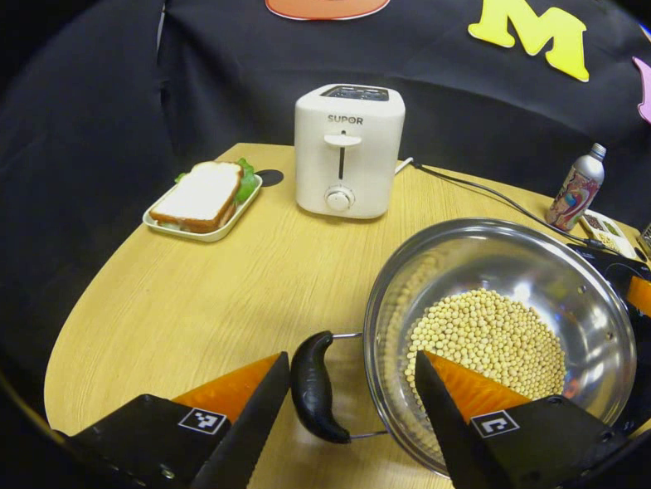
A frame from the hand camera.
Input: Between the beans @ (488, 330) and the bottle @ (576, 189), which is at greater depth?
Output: The bottle
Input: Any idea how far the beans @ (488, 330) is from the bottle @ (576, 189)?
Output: About 301 mm
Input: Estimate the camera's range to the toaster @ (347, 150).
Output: About 235 mm
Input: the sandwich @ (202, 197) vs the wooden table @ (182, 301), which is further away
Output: The sandwich
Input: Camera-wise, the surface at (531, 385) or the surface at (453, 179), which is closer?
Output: The surface at (531, 385)
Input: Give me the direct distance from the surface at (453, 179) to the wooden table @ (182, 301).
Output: About 425 mm
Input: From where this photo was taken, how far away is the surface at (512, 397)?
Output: About 74 mm
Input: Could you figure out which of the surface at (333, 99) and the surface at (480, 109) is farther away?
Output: The surface at (480, 109)
